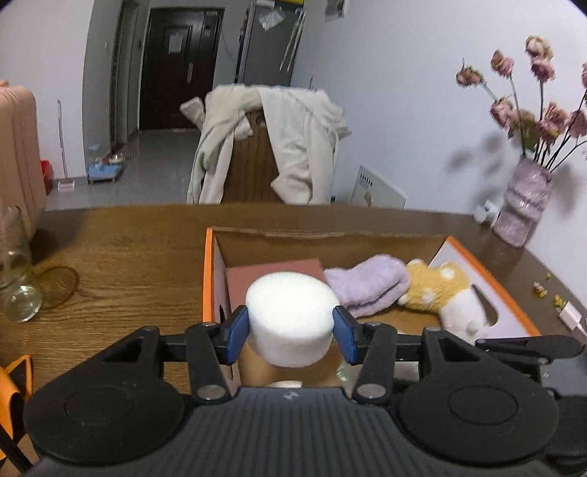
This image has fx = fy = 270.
**Question:** Determine whether the white foam puck at (291, 322) or the surface at (401, 280) is closer to the camera.
**Answer:** the white foam puck at (291, 322)

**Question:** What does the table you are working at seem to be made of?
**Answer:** Dark brown wood

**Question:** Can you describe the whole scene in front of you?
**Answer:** My black gripper is over a wooden table, with a white rounded object between its fingers and an open box of soft-looking items behind it. A vase of pink flowers stands to the right, and white clothing hangs over a chair on the far side of the table. In the background there are pale walls and a dark door.

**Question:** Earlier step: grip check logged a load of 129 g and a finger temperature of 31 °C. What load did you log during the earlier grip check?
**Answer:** 129 g

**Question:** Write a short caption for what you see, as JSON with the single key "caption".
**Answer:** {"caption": "A black gripper with a white rounded object between its fingers, over an open box on a wooden table"}

